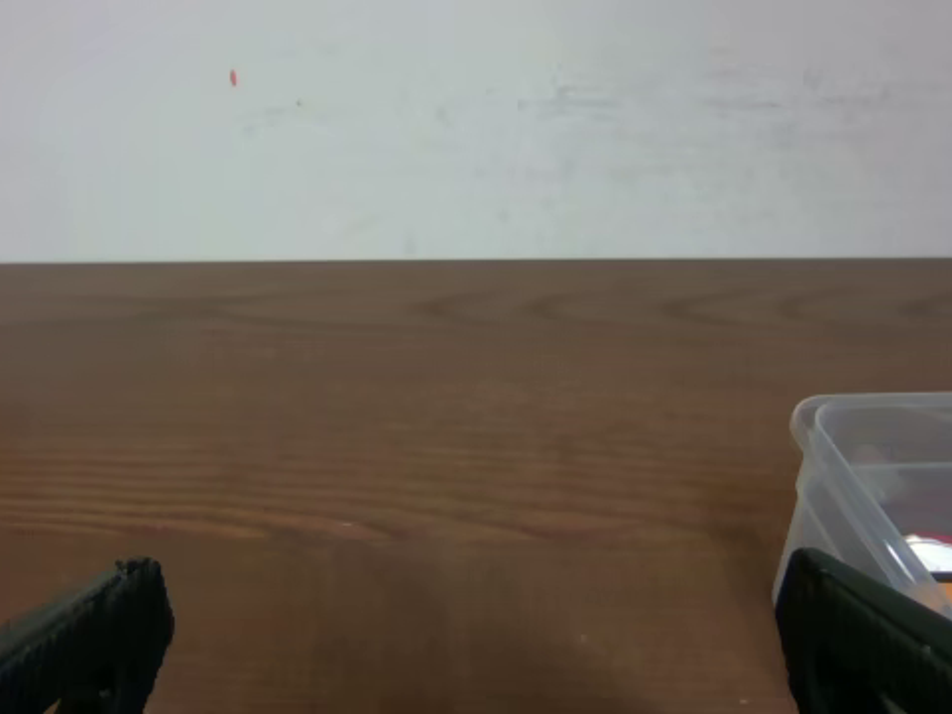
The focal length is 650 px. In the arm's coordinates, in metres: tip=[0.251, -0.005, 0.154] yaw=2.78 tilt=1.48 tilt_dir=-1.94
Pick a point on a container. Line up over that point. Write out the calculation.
Container: pixel (927, 465)
Going straight down, the gripper lands: below the image
Offset right in the image ~ 0.195 m
Offset up in the image ~ 0.139 m
Image right, in the arm's axes = (cos(yaw), sin(yaw)) = (cos(2.78), sin(2.78)) = (-0.935, 0.354)
Image up, in the arm's axes = (-sin(yaw), cos(yaw)) = (-0.354, -0.935)
Move = offset right * image right + offset up * image up = 0.195 * (-0.935, 0.354) + 0.139 * (-0.354, -0.935) = (-0.232, -0.061) m
Goal = tip + move = (0.251, -0.005) + (-0.232, -0.061) = (0.019, -0.066) m
Distance to move = sqrt((-0.232)**2 + (-0.061)**2) = 0.240 m
Lined up before moving (within 0.02 m)? 0.240 >= 0.02, so no
